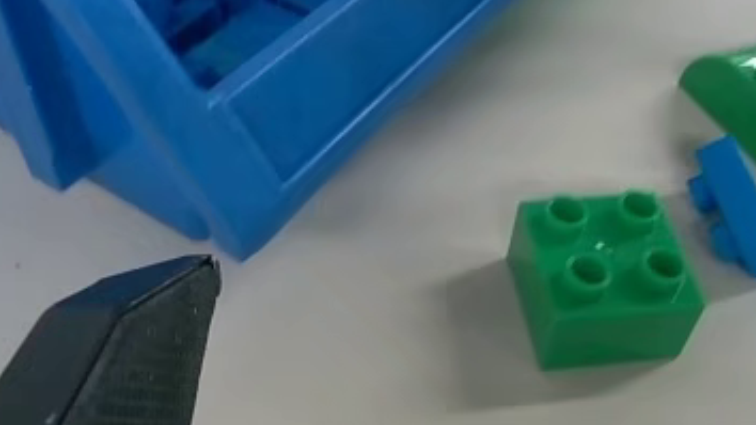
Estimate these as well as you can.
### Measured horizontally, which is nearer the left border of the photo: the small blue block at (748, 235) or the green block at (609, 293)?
the green block

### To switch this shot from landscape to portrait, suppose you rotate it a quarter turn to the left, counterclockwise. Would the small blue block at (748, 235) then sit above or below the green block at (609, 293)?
above

